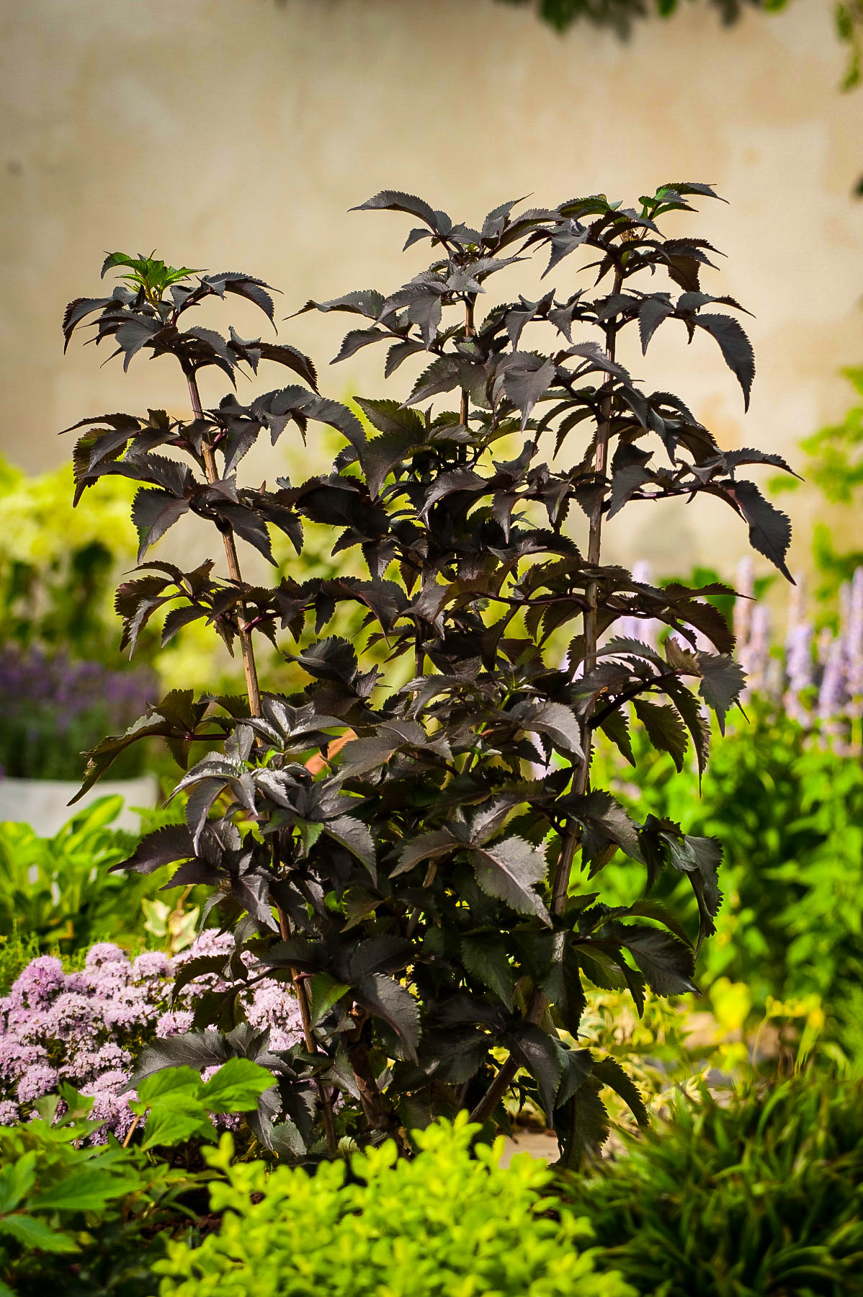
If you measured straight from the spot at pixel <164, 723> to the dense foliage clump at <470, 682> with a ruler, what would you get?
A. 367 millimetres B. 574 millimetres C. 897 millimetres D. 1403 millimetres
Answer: A.
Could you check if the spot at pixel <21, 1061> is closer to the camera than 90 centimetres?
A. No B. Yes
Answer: A.
